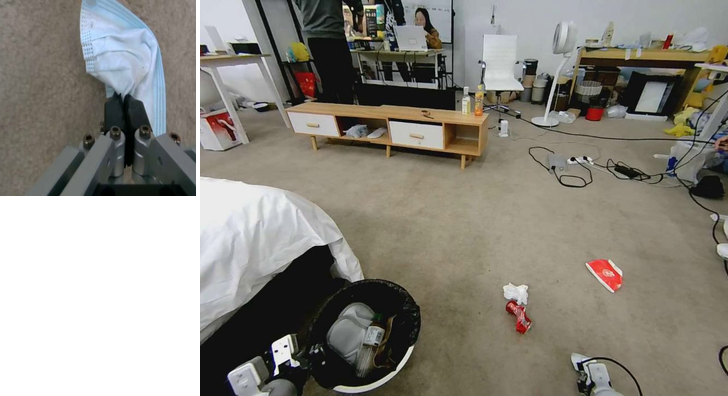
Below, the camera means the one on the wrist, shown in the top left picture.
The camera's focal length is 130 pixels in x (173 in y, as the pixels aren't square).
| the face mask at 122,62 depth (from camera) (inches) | 5.1 |
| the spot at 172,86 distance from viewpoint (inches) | 5.7 |
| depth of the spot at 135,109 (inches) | 4.3 |
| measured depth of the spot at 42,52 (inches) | 5.0 |
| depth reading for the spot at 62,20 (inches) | 5.2 |
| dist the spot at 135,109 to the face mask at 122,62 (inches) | 1.6 |
